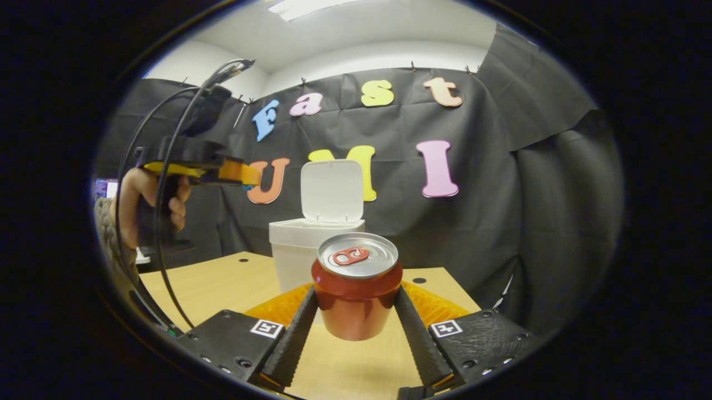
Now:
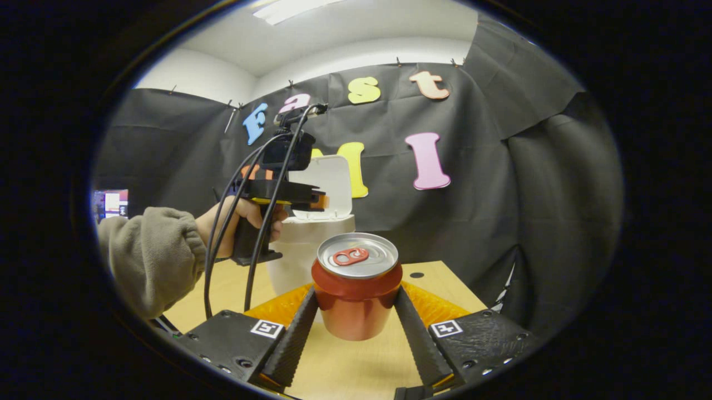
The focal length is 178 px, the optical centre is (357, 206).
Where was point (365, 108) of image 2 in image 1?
[378, 111]
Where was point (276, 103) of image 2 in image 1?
[288, 100]
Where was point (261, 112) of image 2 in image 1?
[272, 109]
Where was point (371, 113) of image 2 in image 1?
[383, 116]
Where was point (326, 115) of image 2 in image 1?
[338, 116]
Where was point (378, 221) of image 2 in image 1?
[386, 226]
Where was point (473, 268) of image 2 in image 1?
[473, 276]
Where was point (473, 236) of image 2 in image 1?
[475, 245]
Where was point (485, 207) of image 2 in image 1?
[489, 217]
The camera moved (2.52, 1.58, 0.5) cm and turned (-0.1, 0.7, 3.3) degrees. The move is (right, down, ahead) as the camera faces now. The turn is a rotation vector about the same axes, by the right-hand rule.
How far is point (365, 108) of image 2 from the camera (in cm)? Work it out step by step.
In image 1: (378, 111)
Lens distortion: too large to triangulate
Estimated depth: about 83.5 cm
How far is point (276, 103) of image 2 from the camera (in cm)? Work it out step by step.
In image 1: (288, 100)
Lens distortion: too large to triangulate
Estimated depth: about 99.5 cm
